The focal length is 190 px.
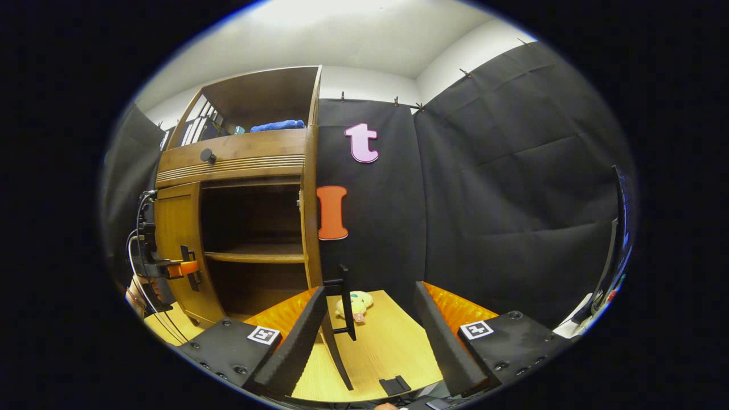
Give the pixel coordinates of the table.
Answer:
(376, 353)

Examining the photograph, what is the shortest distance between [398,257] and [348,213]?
1.391ft

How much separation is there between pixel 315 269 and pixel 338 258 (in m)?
0.89

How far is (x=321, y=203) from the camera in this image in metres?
1.00

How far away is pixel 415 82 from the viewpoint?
220.0 centimetres

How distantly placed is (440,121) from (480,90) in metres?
0.39

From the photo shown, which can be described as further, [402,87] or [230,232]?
[402,87]

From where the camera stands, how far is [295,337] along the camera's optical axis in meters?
0.07

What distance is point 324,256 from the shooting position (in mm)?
1001

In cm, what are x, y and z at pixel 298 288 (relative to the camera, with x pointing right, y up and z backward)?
(-29.9, -40.1, -69.9)

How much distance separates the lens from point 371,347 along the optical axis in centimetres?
46.3

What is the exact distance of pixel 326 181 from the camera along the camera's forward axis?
1.03 meters

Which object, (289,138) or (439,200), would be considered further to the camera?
(439,200)

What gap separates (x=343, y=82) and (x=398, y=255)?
8.158 feet

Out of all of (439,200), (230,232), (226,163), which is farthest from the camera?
(439,200)

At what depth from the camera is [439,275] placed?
96.4 centimetres

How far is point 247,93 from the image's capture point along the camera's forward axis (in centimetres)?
58.3

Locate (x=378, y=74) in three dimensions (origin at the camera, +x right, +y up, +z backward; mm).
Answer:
(196, 2341, -2075)
